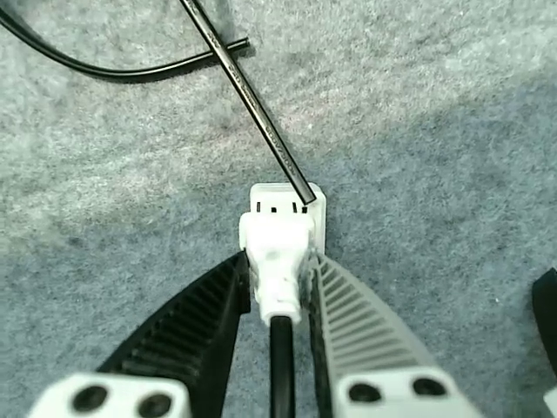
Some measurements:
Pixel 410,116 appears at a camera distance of 16.8 cm.
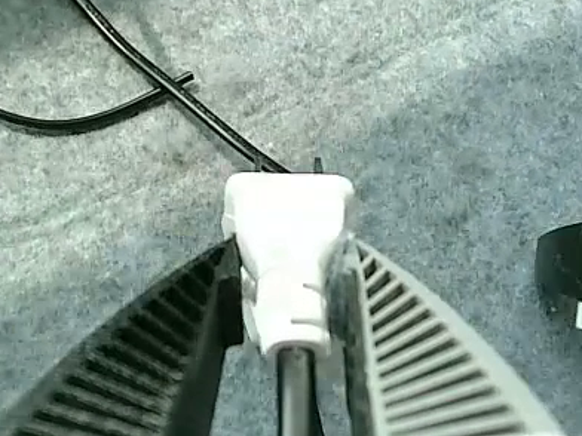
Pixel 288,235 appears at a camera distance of 12.9 cm.
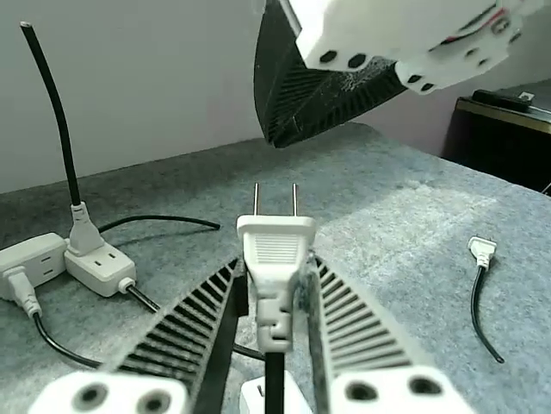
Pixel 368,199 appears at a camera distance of 46.4 cm.
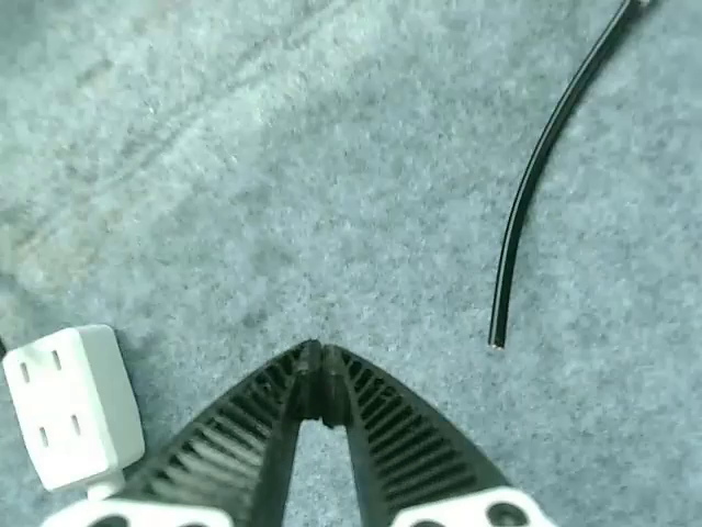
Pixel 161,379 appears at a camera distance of 17.5 cm.
